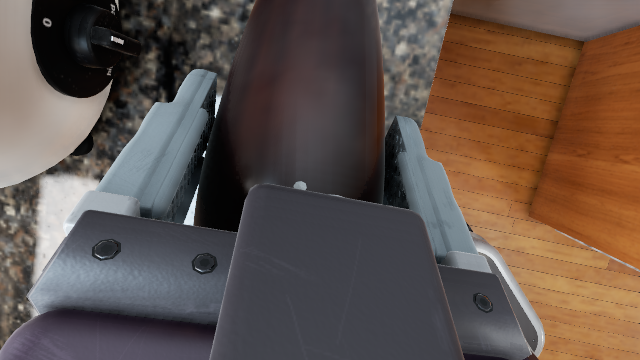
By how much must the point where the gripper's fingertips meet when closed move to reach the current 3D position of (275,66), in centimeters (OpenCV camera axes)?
(-0.7, -1.0, -4.4)

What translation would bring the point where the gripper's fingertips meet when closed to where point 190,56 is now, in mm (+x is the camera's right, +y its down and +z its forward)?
(-86, -62, 92)

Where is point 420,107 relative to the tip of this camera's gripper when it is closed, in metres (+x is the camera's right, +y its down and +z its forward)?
(0.080, -0.026, 0.093)

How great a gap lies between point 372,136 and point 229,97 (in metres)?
0.051

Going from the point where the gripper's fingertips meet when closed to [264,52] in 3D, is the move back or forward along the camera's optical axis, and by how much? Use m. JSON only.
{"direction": "back", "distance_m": 0.041}

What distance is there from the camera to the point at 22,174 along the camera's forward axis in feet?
0.717

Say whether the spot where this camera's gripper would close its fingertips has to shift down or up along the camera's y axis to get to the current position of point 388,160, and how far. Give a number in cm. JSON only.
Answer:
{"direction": "down", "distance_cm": 1.8}

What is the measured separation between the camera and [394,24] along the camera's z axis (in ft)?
0.787

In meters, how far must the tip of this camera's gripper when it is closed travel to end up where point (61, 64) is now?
0.139

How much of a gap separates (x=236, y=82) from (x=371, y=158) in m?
0.054

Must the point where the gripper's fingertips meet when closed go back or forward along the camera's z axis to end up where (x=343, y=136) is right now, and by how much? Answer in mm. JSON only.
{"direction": "back", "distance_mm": 46}

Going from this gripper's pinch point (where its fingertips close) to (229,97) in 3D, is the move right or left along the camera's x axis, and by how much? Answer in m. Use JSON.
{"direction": "left", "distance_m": 0.024}

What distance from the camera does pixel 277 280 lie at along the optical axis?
0.144ft

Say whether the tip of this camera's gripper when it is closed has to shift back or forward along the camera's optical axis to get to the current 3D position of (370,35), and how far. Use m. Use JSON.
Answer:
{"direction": "back", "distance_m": 0.032}

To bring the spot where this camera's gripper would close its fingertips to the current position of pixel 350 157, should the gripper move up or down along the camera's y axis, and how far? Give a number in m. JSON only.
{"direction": "down", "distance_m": 0.019}

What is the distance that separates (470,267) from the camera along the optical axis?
0.095 metres

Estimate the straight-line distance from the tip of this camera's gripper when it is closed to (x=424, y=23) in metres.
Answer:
0.142

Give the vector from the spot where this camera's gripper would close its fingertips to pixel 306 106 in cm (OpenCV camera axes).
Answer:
(0.3, 0.4, -4.8)

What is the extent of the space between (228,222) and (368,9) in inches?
3.57

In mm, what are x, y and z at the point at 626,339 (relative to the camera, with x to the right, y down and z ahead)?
(1117, 581, 1252)
